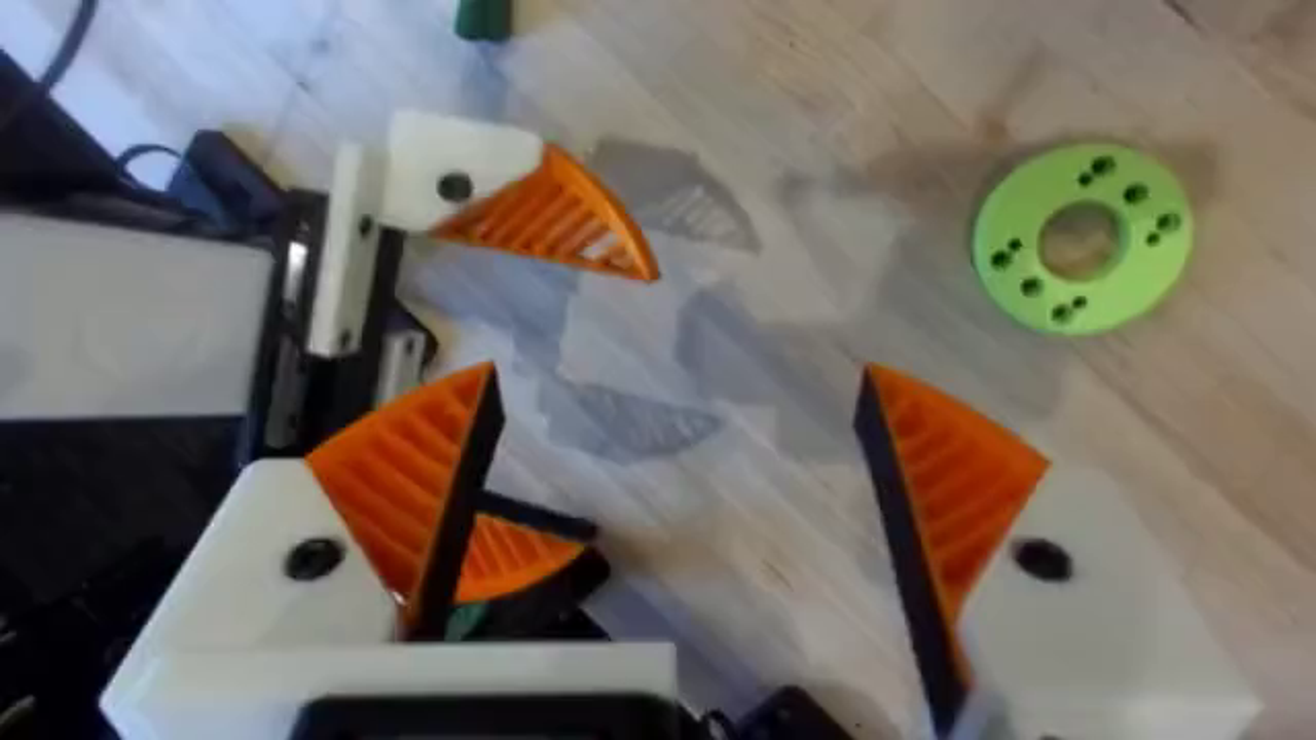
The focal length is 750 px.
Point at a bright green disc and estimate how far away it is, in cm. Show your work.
Position in the image: (1103, 175)
Endpoints: (1082, 144), (1082, 334)
Span in pixels = 334 - 144 = 190 px
Physical span: about 8.5 cm
Distance = focal length * physical span / span in pixels = 750 * 8.5 / 190 = 33.6 cm
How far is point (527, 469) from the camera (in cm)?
46.6
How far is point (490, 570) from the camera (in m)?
0.269
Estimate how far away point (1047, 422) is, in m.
0.381
